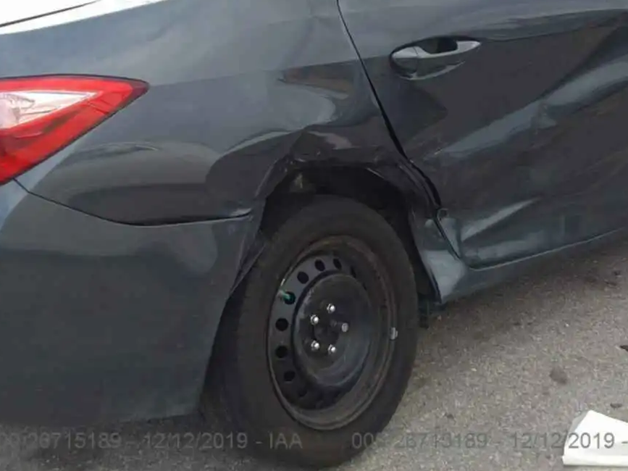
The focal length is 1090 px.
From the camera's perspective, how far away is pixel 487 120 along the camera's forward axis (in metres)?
2.86

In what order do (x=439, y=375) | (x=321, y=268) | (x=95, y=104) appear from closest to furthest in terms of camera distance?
(x=95, y=104) < (x=321, y=268) < (x=439, y=375)

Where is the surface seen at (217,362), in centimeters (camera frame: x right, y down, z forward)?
(-22, 29, 255)

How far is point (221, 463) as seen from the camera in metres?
2.89

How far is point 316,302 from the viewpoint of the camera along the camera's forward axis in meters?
2.68

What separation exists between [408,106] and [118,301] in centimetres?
88

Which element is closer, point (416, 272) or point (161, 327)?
point (161, 327)

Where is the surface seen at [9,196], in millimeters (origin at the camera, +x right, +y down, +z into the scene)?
(-592, -78, 2128)

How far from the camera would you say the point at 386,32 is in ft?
8.55

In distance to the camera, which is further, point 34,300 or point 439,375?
point 439,375

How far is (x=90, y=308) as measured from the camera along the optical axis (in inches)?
88.5

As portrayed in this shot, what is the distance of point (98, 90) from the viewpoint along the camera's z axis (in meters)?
2.18

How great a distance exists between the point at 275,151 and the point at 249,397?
23.4 inches

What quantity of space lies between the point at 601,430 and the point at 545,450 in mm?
194

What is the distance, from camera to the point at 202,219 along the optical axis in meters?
2.32

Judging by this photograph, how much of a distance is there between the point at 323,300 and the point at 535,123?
81cm

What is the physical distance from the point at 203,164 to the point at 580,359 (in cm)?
162

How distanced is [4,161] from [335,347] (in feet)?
3.37

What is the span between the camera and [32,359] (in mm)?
2253

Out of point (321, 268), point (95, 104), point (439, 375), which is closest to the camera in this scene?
point (95, 104)

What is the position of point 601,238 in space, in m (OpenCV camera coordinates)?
(0.90, 0.01, 3.39)

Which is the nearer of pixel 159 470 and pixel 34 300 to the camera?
pixel 34 300

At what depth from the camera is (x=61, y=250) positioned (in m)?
2.17
